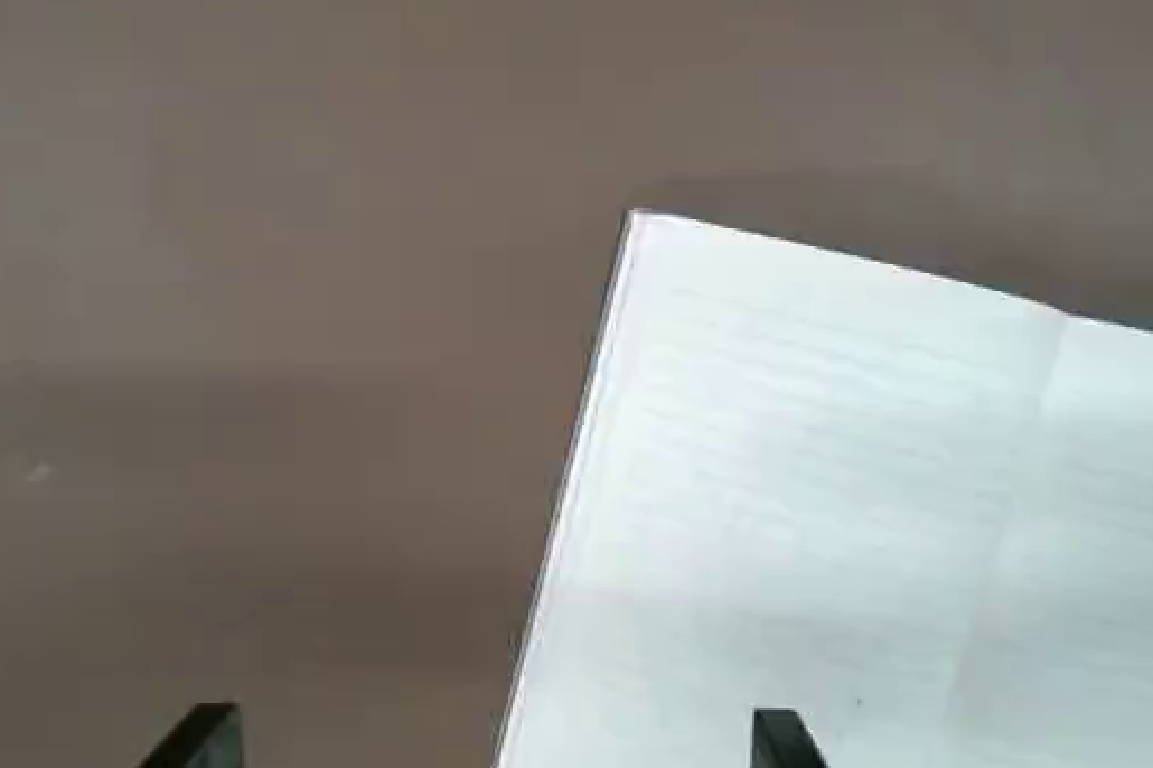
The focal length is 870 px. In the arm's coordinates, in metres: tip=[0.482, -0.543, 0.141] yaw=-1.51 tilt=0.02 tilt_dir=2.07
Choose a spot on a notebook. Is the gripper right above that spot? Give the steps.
Notebook: at (939, 516)
Going straight down, the gripper lands at: (539, 528)
Error right in the image ≈ 0.132 m
Error up in the image ≈ 0.007 m
Image right, in the arm's axes = (cos(yaw), sin(yaw)) = (cos(-1.51), sin(-1.51)) = (0.061, -0.998)
Image up, in the arm's axes = (-sin(yaw), cos(yaw)) = (0.998, 0.061)
Move = error right · image right + error up · image up = 0.132 · (0.061, -0.998) + 0.007 · (0.998, 0.061) = (0.015, -0.131) m
Target = tip + move = (0.482, -0.543) + (0.015, -0.131) = (0.497, -0.674) m
Length of the move = √(0.015² + (-0.131)²) = 0.132 m
Lined up (within 0.02 m)? 0.132 ≥ 0.02, so no
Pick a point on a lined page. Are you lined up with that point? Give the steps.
Lined page: at (804, 426)
Going straight down, the gripper lands at: (539, 528)
Error right in the image ≈ 0.087 m
Error up in the image ≈ 0.037 m
Image right, in the arm's axes = (cos(yaw), sin(yaw)) = (cos(-1.51), sin(-1.51)) = (0.061, -0.998)
Image up, in the arm's axes = (-sin(yaw), cos(yaw)) = (0.998, 0.061)
Move = error right · image right + error up · image up = 0.087 · (0.061, -0.998) + 0.037 · (0.998, 0.061) = (0.042, -0.085) m
Target = tip + move = (0.482, -0.543) + (0.042, -0.085) = (0.524, -0.628) m
Length of the move = √(0.042² + (-0.085)²) = 0.095 m
Lined up (within 0.02 m)? 0.095 ≥ 0.02, so no
